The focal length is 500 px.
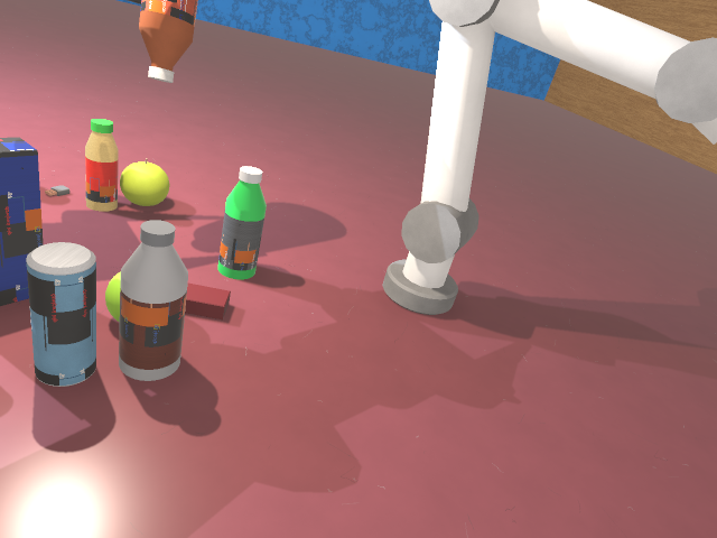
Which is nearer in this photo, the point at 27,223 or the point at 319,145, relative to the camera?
the point at 27,223

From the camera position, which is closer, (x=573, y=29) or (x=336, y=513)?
(x=336, y=513)

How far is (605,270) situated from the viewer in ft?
3.671

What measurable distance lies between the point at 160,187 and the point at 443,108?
47.4cm

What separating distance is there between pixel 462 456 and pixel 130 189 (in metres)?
0.643

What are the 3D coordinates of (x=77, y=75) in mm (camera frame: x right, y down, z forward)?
(-820, -565, 1474)

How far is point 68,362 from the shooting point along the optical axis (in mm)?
472

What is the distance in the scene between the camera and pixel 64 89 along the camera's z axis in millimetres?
1328

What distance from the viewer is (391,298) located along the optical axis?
0.776m

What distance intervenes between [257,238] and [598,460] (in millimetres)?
511

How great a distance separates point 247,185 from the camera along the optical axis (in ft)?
2.212

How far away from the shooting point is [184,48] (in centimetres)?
64.3

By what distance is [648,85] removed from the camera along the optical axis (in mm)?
596

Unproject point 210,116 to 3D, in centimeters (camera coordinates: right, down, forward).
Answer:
(-42.3, -43.6, 143.9)

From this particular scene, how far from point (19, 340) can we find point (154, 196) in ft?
1.181

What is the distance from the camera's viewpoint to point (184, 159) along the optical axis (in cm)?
109.1

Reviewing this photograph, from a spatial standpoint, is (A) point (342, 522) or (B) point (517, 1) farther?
(B) point (517, 1)
